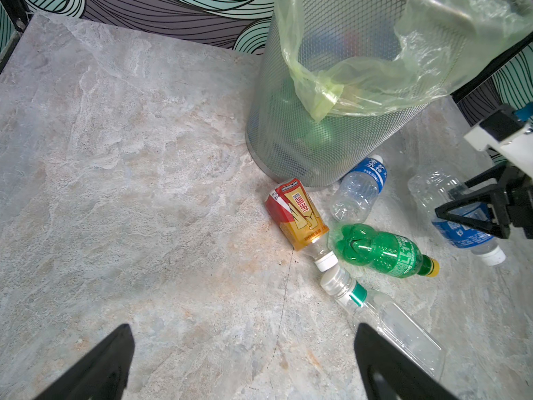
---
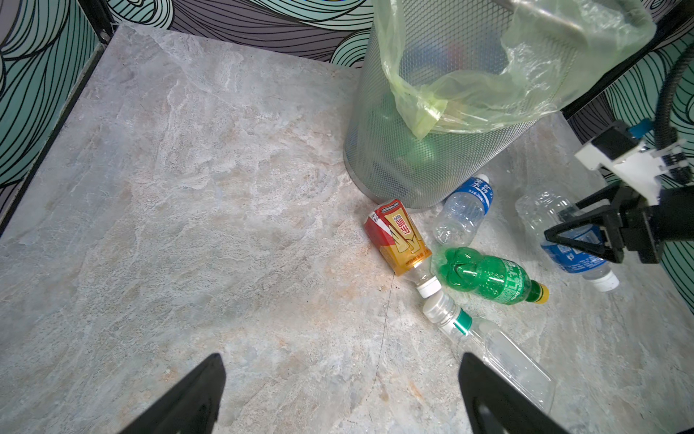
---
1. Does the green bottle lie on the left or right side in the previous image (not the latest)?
Right
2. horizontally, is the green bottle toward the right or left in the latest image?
Right
